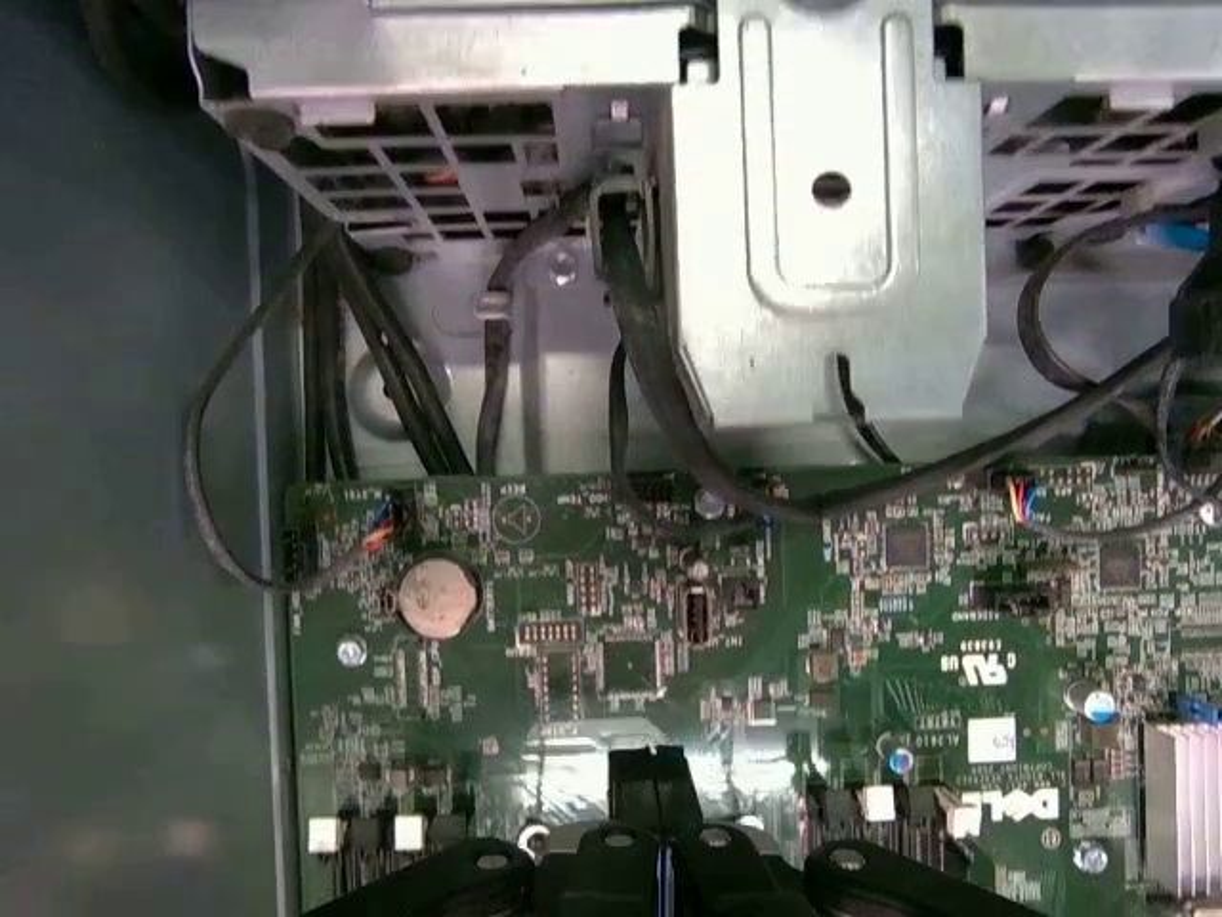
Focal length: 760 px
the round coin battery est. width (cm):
2
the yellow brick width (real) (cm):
can't see any yellow brick
